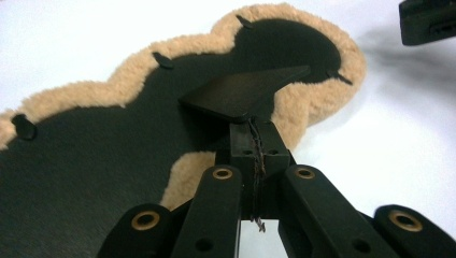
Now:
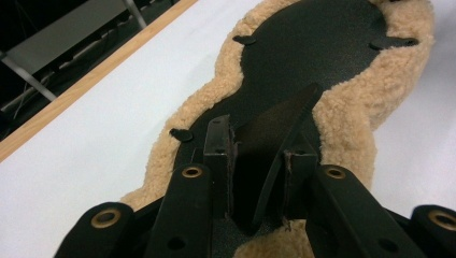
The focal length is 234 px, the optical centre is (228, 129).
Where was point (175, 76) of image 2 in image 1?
[164, 13]
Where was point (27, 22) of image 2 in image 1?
out of view
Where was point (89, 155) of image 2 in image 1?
[35, 55]
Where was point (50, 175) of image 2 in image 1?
out of view
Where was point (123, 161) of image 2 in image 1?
[74, 74]
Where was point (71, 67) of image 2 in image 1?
out of view
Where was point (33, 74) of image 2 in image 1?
out of view
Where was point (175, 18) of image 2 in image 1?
out of view
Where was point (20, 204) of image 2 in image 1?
out of view
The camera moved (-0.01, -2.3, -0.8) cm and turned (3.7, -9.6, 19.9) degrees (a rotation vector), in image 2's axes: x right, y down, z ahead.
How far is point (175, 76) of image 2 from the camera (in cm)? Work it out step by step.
In image 1: (164, 13)
Lens distortion: small
Without the rotation = (164, 13) rotated by (-3.7, 9.6, -19.9) degrees = (175, 55)
Parallax in y = 55 - 76 = -21 px
Pixels from centre = 55 - 129 = -74 px
Depth = (focal length × move down - pixels from centre × move ahead) / parallax = (234 × (-2.3) - (-74) × (-0.8)) / (-21) = (-538.2 - 59.2) / (-21) = -597.4 / (-21) = 28.4 cm
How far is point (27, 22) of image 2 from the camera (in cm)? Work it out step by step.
In image 1: out of view, so can't triangulate
Depth ≈ 128.6 cm
